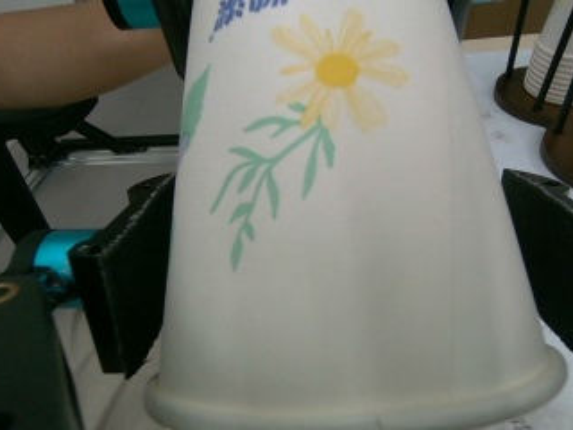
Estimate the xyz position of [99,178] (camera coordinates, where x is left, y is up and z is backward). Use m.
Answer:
(0.782, 0.154, -1.679)

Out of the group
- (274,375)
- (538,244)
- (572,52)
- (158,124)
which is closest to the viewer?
(274,375)

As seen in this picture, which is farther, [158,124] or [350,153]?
[158,124]

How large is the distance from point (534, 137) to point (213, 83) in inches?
14.01

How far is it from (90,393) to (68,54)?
293 millimetres

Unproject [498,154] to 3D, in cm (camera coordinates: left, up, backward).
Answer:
(-18.1, 5.1, -32.0)

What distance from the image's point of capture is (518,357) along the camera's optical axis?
5.9 centimetres

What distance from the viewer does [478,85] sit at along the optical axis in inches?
15.98

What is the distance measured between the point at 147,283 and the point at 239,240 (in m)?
0.031

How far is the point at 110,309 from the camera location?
71mm

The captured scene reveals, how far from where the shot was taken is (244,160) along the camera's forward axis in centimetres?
6.3

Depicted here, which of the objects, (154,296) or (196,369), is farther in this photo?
(154,296)

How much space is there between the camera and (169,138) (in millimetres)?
1855

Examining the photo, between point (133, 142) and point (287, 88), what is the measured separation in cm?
196.5

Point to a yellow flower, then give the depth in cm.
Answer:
[339, 67], 6.0 cm

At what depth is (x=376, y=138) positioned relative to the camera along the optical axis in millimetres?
60

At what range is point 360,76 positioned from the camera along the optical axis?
0.060m

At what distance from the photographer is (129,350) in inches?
3.03
